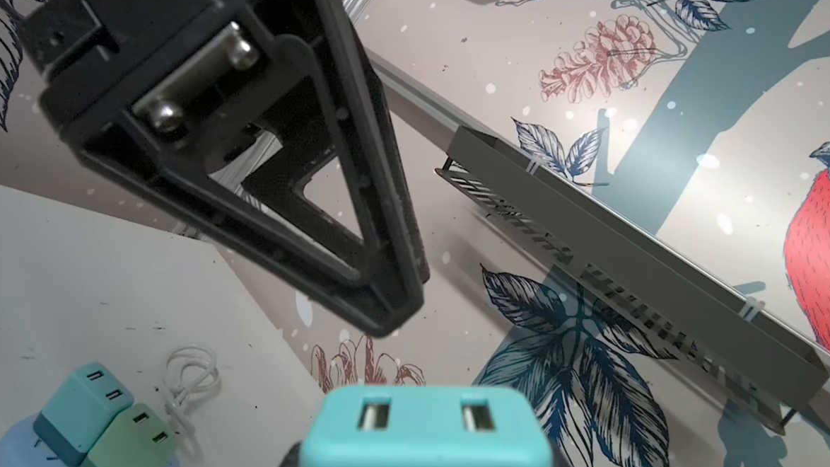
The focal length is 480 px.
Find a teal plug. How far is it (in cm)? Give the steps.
Location: (89, 399)
Endpoints: (57, 391), (103, 431)
Size in pixels = √((103 - 57)² + (431 - 391)²) = 61 px
Physical size ≈ 4.0 cm
Depth = focal length × physical size / size in pixels = 480 × 4.0 / 61 = 31.5 cm
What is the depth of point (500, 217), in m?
0.69
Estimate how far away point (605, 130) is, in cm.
66.4
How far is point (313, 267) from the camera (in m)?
0.11
